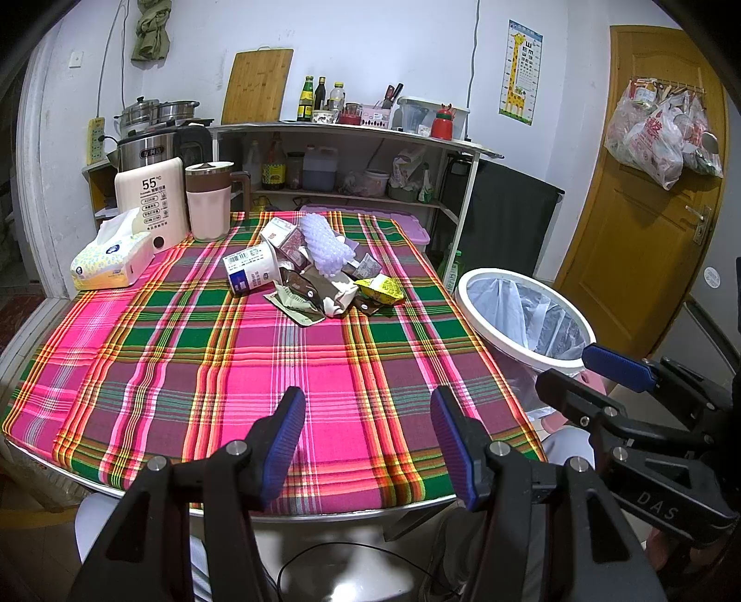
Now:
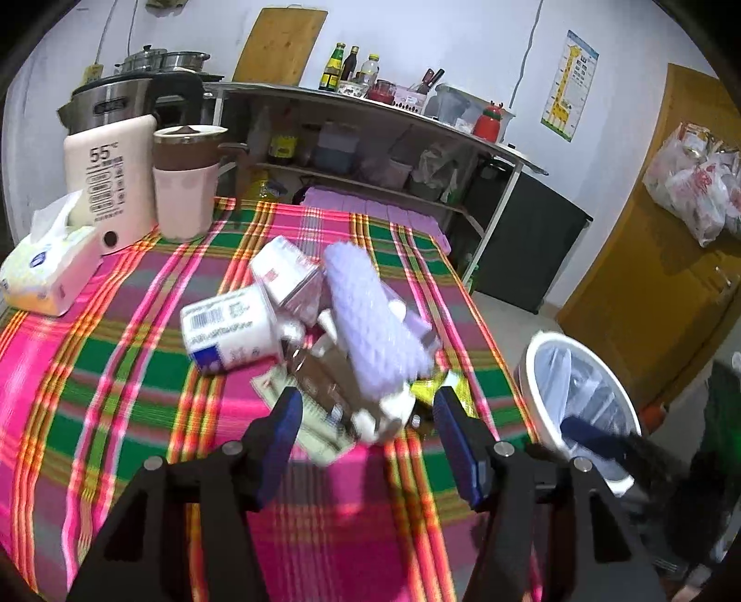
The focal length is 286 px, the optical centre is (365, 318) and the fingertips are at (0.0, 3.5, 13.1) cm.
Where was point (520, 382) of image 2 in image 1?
[455, 295]
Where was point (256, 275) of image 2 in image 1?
[263, 238]
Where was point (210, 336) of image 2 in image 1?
[240, 265]
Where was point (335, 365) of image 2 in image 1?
[310, 277]
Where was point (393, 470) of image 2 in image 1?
[348, 329]
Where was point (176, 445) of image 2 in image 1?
[218, 326]
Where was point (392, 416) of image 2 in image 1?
[341, 292]
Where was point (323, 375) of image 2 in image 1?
[303, 280]
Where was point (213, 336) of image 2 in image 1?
[241, 266]
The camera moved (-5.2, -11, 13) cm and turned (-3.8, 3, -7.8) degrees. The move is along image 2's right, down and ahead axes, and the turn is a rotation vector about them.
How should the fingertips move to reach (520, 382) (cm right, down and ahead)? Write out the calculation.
Match in image 1: (455, 295)
Lens distortion: too large to triangulate
Estimated depth ≈ 26.8 cm
Right of the camera ≈ 16.5 cm
Down from the camera ≈ 6.9 cm
From the fingertips = (right, down, depth) − fingertips = (16.5, 6.9, 26.8) − (0.0, 3.5, 13.1) = (16.5, 3.4, 13.7) cm
If I closed now, would that point be between the fingertips? no
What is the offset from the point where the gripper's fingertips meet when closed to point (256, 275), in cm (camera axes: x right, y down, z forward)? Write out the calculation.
Match in image 1: (263, 238)
Lens distortion: too large to triangulate
Estimated depth ≈ 19.3 cm
Right of the camera ≈ -7.9 cm
Down from the camera ≈ -3.1 cm
From the fingertips = (right, down, depth) − fingertips = (-7.9, -3.1, 19.3) − (0.0, 3.5, 13.1) = (-7.9, -6.6, 6.2) cm
If I closed now, would that point be between the fingertips? no
